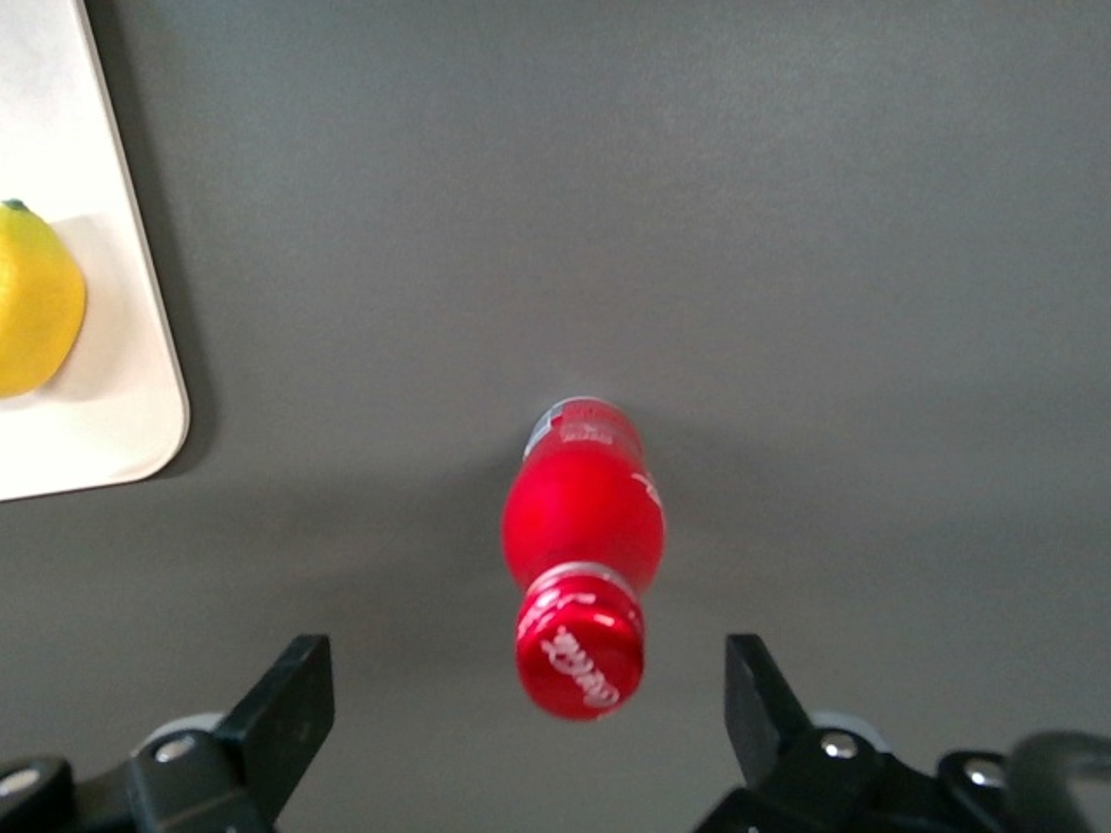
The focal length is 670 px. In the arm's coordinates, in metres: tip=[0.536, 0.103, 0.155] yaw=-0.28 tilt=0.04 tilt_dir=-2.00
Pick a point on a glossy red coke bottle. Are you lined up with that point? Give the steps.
Glossy red coke bottle: at (584, 516)
Spot straight below the gripper: (521, 646)
Error right in the image ≈ 0.015 m
Error up in the image ≈ 0.022 m
Image right, in the arm's axes = (cos(yaw), sin(yaw)) = (cos(-0.28), sin(-0.28)) = (0.961, -0.276)
Image up, in the arm's axes = (-sin(yaw), cos(yaw)) = (0.276, 0.961)
Move = error right × image right + error up × image up = 0.015 × (0.961, -0.276) + 0.022 × (0.276, 0.961) = (0.020, 0.017) m
New position = tip + move = (0.536, 0.103) + (0.020, 0.017) = (0.556, 0.120) m
Distance to move = √(0.020² + 0.017²) = 0.026 m
Lined up (within 0.02 m)? 0.026 ≥ 0.02, so no
